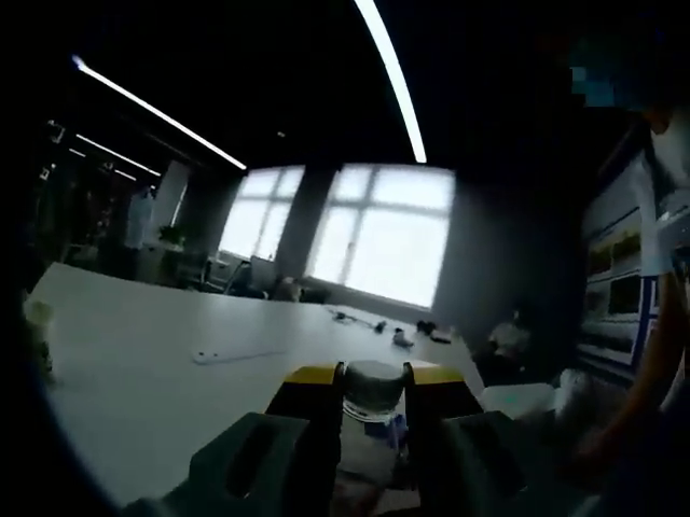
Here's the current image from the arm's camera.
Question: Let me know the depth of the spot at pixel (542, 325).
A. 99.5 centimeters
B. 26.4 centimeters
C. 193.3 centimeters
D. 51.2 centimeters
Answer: C. 193.3 centimeters

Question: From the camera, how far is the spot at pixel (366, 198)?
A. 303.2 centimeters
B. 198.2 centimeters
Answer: A. 303.2 centimeters

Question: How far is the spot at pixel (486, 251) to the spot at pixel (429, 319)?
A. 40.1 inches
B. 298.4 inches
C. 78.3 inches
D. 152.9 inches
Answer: A. 40.1 inches

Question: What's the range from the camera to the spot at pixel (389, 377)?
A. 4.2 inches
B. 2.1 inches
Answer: A. 4.2 inches

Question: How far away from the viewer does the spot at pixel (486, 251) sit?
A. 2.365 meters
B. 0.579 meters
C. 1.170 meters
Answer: A. 2.365 meters

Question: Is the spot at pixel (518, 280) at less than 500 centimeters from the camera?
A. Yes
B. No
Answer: A. Yes

